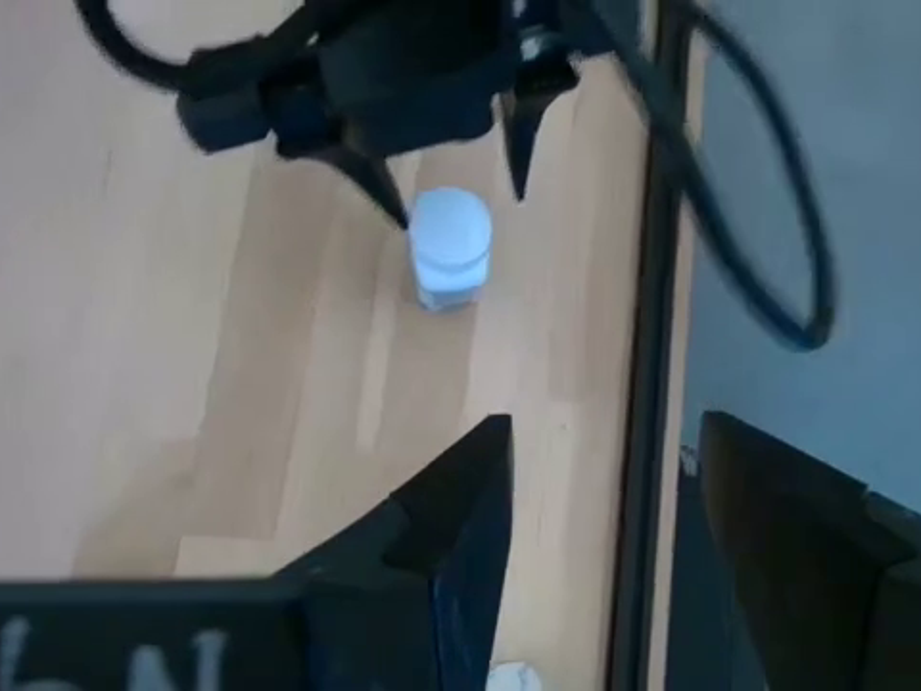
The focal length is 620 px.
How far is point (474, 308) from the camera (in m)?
0.381
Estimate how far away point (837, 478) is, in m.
0.080
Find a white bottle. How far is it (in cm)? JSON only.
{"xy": [449, 219], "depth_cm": 30.0}
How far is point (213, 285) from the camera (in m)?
0.350
